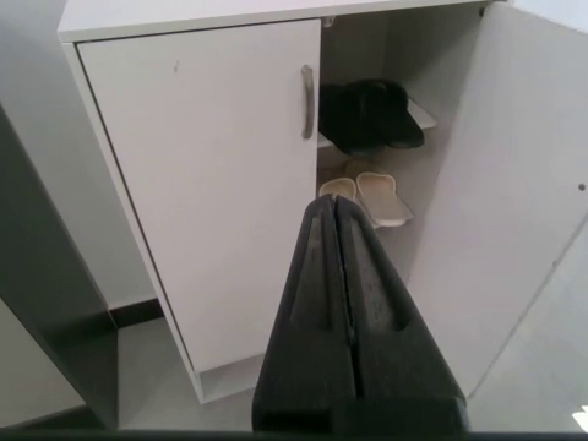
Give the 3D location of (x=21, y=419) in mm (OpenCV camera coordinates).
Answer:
(-507, 370, 751)

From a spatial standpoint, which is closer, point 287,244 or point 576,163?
point 576,163

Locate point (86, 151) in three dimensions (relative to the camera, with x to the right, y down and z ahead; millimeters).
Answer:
(-395, -131, 777)

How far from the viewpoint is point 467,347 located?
2.637 ft

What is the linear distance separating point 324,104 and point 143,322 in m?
0.775

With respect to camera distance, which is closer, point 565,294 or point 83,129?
point 83,129

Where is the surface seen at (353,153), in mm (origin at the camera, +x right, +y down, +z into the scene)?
(92, -103, 632)

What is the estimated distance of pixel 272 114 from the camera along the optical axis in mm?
511

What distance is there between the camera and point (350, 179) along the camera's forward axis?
90.8 cm

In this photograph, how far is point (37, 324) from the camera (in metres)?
0.631

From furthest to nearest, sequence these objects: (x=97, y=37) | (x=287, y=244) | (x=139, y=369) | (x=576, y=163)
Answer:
(x=139, y=369) > (x=287, y=244) > (x=576, y=163) > (x=97, y=37)

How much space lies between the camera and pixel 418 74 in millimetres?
737

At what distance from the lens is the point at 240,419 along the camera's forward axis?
0.924 m

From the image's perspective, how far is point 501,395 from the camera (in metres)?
0.973

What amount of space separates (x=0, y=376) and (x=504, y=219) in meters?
0.850

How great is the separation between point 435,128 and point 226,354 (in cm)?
60.2

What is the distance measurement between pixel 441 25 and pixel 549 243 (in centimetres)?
37.8

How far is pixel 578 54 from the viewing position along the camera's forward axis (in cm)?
47.2

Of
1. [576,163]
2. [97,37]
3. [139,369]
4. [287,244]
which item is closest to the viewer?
[97,37]

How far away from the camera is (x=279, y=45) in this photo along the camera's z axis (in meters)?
0.458

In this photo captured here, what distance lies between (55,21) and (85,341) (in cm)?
58.9

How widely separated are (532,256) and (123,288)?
0.907 meters

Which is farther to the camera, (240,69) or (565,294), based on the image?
(565,294)
